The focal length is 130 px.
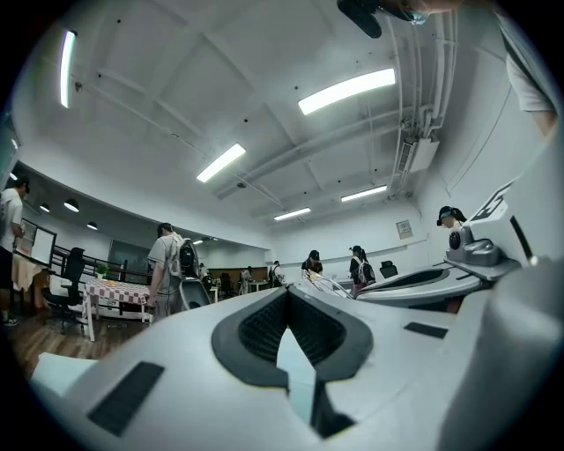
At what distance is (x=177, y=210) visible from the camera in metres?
2.662

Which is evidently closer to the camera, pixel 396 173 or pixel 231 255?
pixel 396 173

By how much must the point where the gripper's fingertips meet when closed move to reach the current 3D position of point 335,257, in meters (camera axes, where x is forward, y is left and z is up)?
(4.080, -1.708, -1.099)

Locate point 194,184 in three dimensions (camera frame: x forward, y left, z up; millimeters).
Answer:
(3115, 2414, 1046)

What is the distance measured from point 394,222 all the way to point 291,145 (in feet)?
12.601

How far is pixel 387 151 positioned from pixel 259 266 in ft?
19.348

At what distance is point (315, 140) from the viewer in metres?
2.177

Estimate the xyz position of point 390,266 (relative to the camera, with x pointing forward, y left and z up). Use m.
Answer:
(2.603, -2.570, -1.043)

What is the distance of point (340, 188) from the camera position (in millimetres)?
3494

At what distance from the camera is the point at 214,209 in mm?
3605

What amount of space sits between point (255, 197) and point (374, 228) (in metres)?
3.936

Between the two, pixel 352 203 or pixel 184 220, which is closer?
pixel 184 220

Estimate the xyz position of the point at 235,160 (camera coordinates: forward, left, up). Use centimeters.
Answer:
(278.6, 110.3, 143.7)

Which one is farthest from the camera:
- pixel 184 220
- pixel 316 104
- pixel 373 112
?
pixel 184 220

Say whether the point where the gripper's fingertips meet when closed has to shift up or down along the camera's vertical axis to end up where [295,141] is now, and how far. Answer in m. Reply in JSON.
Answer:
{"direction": "up", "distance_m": 1.656}

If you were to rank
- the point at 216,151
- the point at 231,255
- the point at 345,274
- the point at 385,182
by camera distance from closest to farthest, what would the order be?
the point at 216,151
the point at 385,182
the point at 345,274
the point at 231,255

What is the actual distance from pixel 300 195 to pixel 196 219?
3.041 meters

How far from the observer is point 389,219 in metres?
3.592

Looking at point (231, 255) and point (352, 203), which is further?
point (231, 255)

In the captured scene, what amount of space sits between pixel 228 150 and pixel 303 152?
1501 millimetres

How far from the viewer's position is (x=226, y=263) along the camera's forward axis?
5619 millimetres

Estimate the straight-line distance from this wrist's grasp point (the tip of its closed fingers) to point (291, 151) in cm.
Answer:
272.2

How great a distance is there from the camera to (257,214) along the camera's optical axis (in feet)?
15.656

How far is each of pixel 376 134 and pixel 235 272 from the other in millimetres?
6526

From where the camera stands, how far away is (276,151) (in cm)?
264.1

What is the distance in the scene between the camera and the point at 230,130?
2112 mm

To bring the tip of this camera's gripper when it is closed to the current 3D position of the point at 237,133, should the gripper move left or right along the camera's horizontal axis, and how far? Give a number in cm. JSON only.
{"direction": "left", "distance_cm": 89.3}
